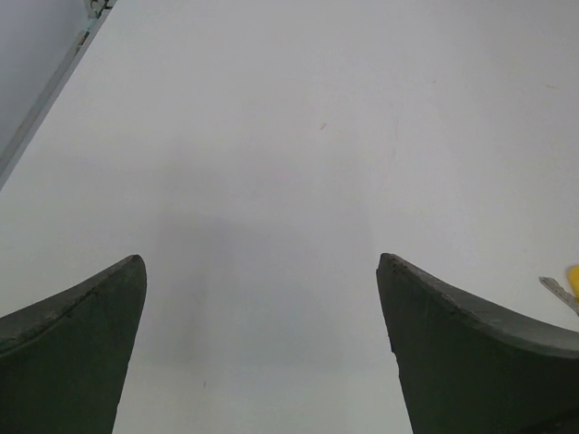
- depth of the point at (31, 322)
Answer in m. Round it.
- about 0.08 metres
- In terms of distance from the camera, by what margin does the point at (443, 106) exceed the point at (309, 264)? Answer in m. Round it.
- about 0.10 metres
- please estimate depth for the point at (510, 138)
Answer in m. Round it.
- about 0.34 metres
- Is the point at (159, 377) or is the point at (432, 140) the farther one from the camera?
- the point at (432, 140)
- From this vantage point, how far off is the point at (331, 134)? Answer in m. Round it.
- about 0.34 metres
